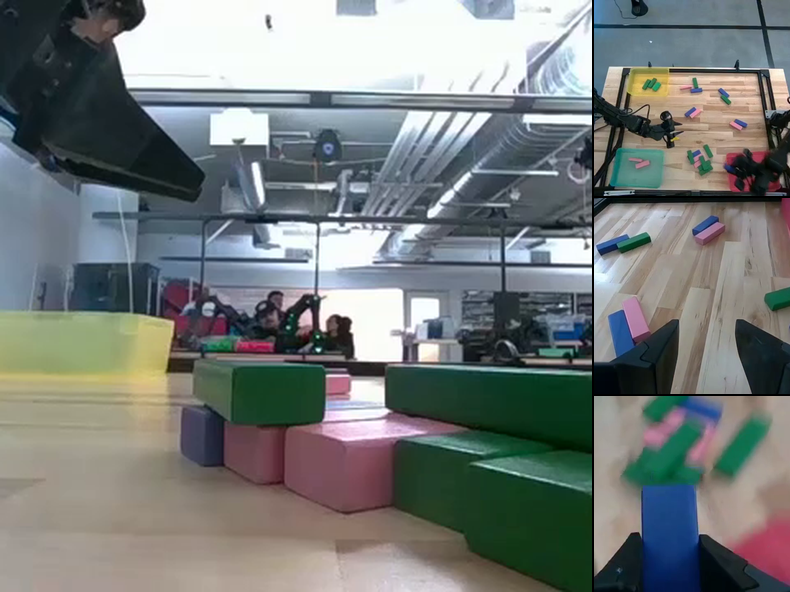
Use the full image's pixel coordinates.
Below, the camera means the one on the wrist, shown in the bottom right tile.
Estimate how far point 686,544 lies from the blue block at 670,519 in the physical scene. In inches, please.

0.5 inches.

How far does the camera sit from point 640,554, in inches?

3.2 inches.

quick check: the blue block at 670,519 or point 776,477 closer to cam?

The blue block at 670,519.

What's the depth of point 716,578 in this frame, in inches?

3.0 inches.

